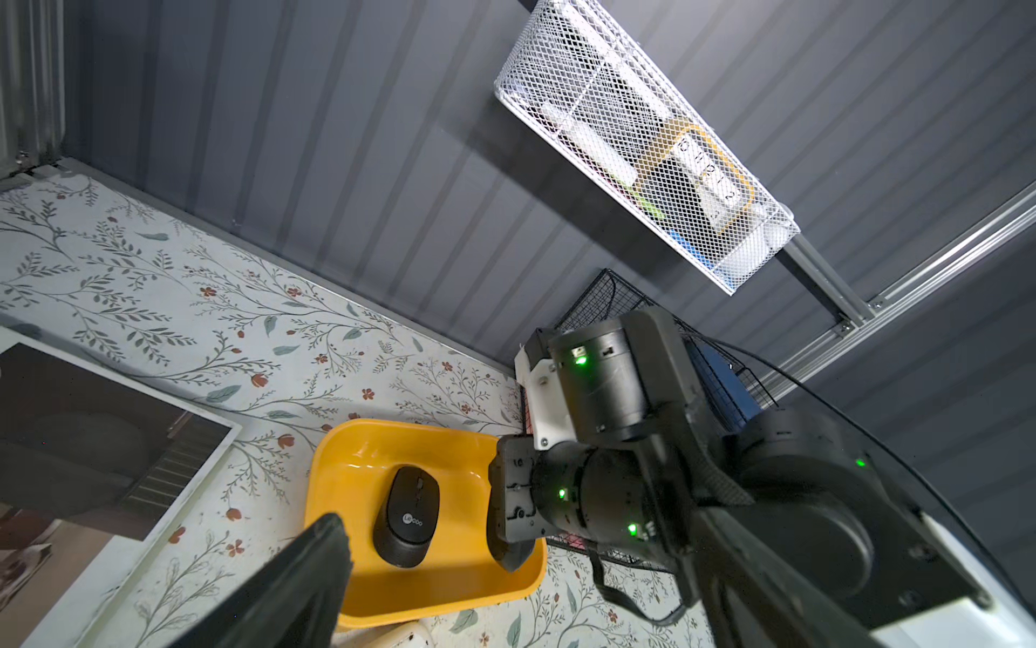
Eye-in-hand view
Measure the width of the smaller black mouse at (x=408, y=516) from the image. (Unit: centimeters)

6 cm

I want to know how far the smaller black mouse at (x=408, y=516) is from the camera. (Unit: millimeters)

360 mm

